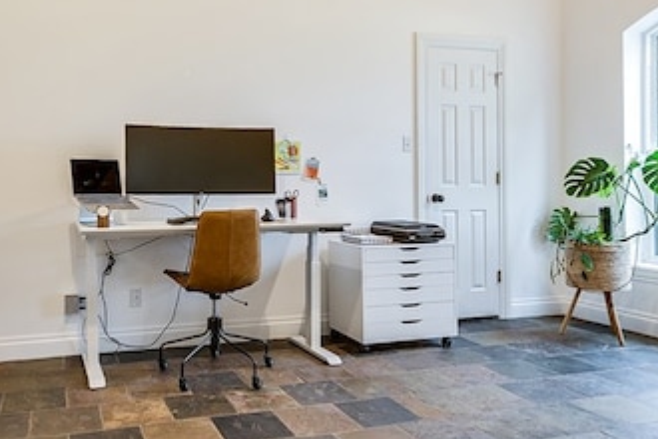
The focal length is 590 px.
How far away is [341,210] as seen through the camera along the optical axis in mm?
4102

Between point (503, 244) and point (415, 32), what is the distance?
5.49 ft

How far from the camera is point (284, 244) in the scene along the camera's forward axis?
155 inches

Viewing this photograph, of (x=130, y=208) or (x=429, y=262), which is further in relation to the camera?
(x=429, y=262)

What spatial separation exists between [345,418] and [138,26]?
2442 millimetres

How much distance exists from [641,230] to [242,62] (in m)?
2.99

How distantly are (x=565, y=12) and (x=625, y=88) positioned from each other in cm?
78

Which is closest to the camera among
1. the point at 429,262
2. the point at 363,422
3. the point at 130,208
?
the point at 363,422

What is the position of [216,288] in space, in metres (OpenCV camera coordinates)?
(-0.60, 0.35, 3.05)

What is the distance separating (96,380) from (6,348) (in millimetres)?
705

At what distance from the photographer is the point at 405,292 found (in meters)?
3.84

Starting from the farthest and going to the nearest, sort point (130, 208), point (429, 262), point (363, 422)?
point (429, 262)
point (130, 208)
point (363, 422)

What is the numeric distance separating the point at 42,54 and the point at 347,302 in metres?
2.39

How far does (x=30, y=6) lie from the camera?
3096 millimetres

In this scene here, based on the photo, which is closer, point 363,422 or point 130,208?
point 363,422

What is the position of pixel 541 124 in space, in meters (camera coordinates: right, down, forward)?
(1.54, -0.73, 4.81)

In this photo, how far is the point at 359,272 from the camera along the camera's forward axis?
3738 mm

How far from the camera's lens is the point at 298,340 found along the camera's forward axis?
389cm

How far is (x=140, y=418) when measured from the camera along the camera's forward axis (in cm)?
259

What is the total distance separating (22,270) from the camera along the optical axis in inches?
125

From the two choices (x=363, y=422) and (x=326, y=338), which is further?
(x=326, y=338)

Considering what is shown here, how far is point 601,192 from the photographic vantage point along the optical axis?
4470 millimetres

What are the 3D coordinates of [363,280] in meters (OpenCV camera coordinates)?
(0.18, 0.36, 3.72)
